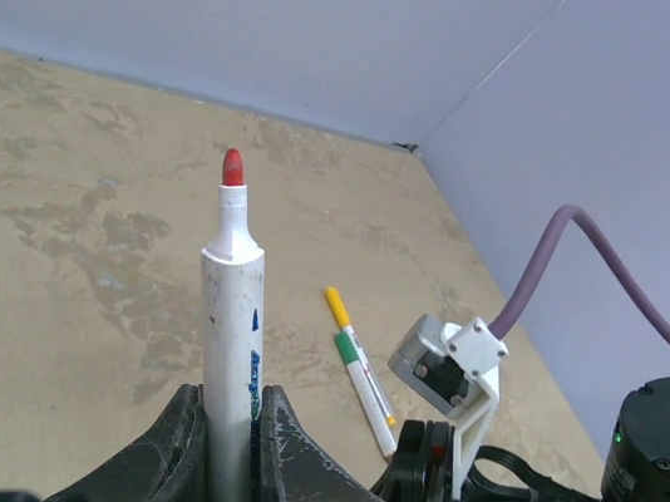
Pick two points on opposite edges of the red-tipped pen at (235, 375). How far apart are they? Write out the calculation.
Real size ≈ 1.2 cm
Endpoints: (203, 375), (261, 375)
Apparent size = 261 - 203 = 58 px
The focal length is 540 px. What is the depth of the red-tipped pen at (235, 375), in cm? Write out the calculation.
Depth = focal length * real size / apparent size = 540 * 1.2 / 58 = 11.2 cm
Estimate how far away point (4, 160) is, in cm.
40.7
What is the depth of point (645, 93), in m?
0.651
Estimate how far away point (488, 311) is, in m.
0.702
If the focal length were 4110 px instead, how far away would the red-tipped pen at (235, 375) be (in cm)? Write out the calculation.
Depth = focal length * real size / apparent size = 4110 * 1.2 / 58 = 85.0 cm
